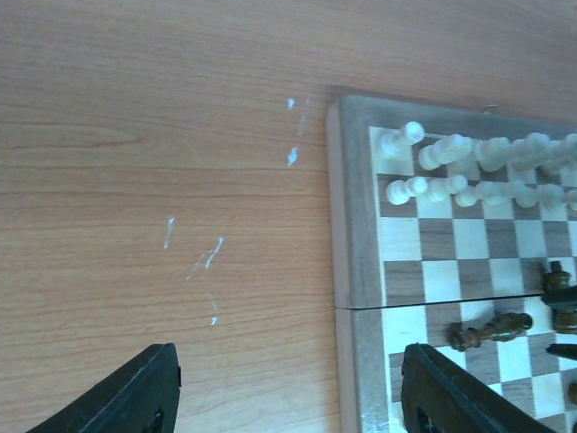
<question>At what distance from the camera does the point at (481, 93) appear? Answer in centimetres. Round it.</question>
<answer>Approximately 35 centimeters</answer>
<question>Compared with the point at (496, 97), is the point at (568, 319) farther from the camera?</question>
<answer>No</answer>
<question>which of the point at (208, 374) and the point at (377, 76) does the camera see from farther away</question>
<answer>The point at (377, 76)</answer>
<question>Looking at this photo, what's the depth of the point at (236, 369)? Answer in centimetres. Round it.</question>
<answer>Approximately 24 centimeters</answer>
